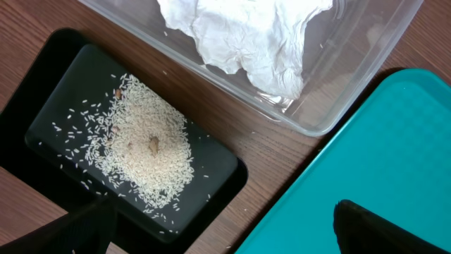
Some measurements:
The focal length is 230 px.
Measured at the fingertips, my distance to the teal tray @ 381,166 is 30.0 cm.
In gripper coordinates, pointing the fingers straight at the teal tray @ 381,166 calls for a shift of 21.0 cm to the right and 10.9 cm down.
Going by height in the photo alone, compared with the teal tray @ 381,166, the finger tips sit lower.
